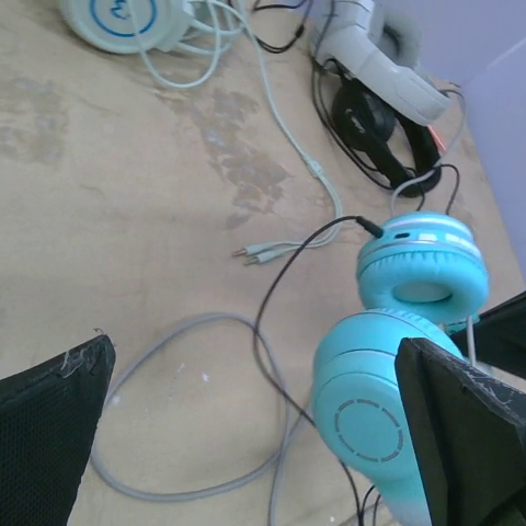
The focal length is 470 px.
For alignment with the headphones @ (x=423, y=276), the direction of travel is right.
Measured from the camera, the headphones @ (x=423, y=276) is 0.28m away.
